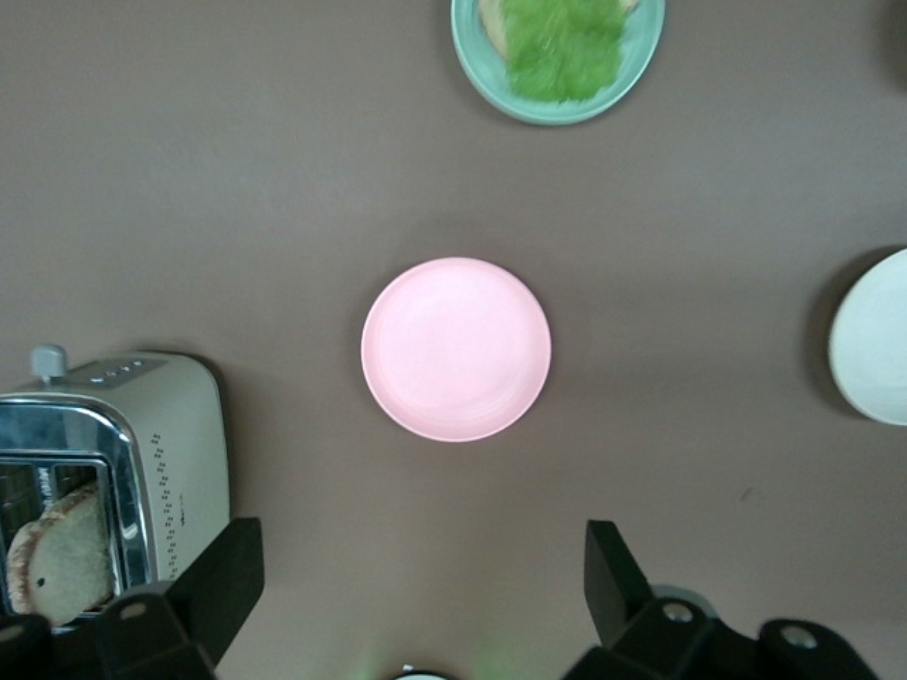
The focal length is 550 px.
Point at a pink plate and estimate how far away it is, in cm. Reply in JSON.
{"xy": [457, 349], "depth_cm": 60.0}
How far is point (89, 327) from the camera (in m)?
0.599
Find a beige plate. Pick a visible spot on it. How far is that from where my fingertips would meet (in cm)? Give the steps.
Where the fingertips would meet: at (423, 553), depth: about 16.4 cm
Beige plate: at (879, 340), depth: about 58.2 cm
Forward = object depth - fingertip depth = 58.2 - 16.4 = 41.8 cm
Right of the fingertips: about 46.1 cm
Down from the fingertips: about -6.8 cm
Total distance = sqrt(forward^2 + right^2 + down^2) = sqrt(41.8^2 + 46.1^2 + (-6.8)^2) = 62.6 cm
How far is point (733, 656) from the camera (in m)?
0.100
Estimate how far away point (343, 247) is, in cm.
58.1
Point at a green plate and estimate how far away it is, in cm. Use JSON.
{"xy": [646, 57], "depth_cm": 52.5}
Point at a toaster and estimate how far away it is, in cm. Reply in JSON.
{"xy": [129, 452], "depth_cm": 45.6}
